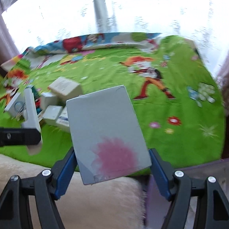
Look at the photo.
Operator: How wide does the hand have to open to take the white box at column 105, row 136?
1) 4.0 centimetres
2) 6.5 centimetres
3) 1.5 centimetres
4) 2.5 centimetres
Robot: 2) 6.5 centimetres
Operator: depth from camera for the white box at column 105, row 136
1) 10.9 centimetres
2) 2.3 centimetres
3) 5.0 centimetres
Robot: 1) 10.9 centimetres
